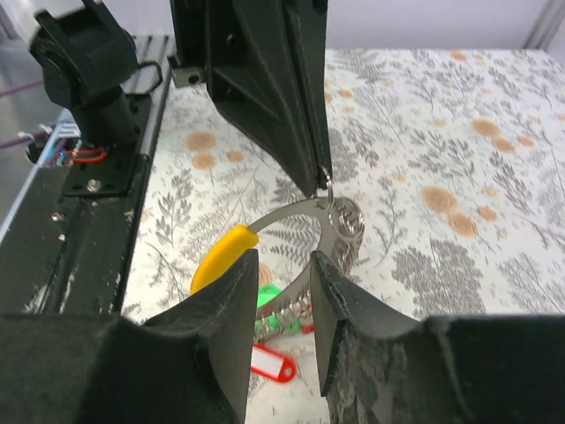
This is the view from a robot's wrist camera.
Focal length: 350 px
Ignoring sideways offset, the cloth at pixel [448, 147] is ahead of the fingertips along the tool axis by 28.6 centimetres.
The approach-axis offset between the TCP and the yellow segment is 1.9 centimetres.
The red-tagged key at pixel [269, 364] is located 16.2 centimetres from the end effector's fingertips.
The side-to-side move that centers the gripper on the cloth is 21.8 centimetres to the right.
